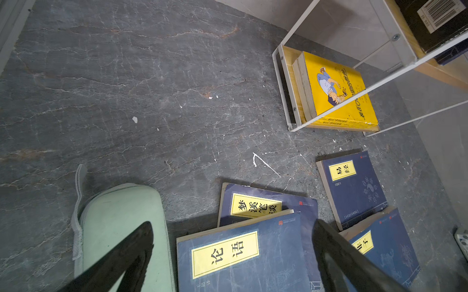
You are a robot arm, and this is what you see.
Q1. Looking at the picture, is the cartoon boy seen at 327,83 to the right or to the left of the fingertips?
1) left
2) right
A1. 2

Q2. From the camera's view, compared with the labelled navy book seen at 246,256, is the cartoon boy seen at 327,83 right or left?
1) right
2) left
A2. 1

Q3. How does the labelled navy book seen at 246,256 compare with the cartoon boy seen at 327,83 in distance from the camera? Choose closer or farther.
1) closer
2) farther
A3. 1

